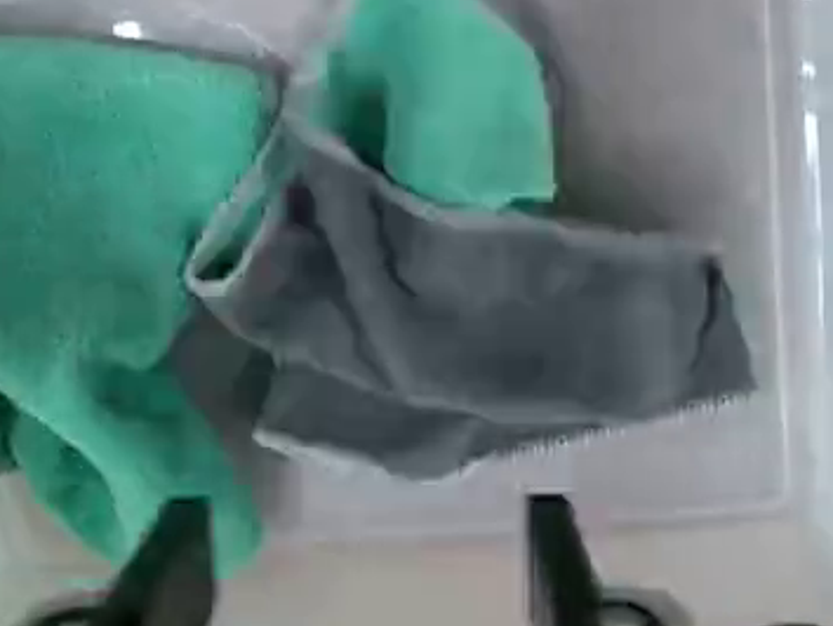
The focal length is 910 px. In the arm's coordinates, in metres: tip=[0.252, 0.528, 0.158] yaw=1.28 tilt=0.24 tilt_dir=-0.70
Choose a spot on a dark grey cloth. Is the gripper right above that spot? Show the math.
Dark grey cloth: at (438, 337)
Going straight down, the gripper lands at: (432, 271)
Gap right in the picture ≈ 0.002 m
Gap up in the picture ≈ -0.018 m
Picture right, in the arm's axes = (cos(yaw), sin(yaw)) = (cos(1.28), sin(1.28)) = (0.287, 0.958)
Picture up, in the arm's axes = (-sin(yaw), cos(yaw)) = (-0.958, 0.287)
Move = gap right × picture right + gap up × picture up = 0.002 × (0.287, 0.958) + (-0.018) × (-0.958, 0.287) = (0.018, -0.003) m
Goal = tip + move = (0.252, 0.528) + (0.018, -0.003) = (0.270, 0.525) m
Distance to move = √(0.018² + (-0.003)²) = 0.018 m
Lined up (within 0.02 m)? 0.018 < 0.02, so yes
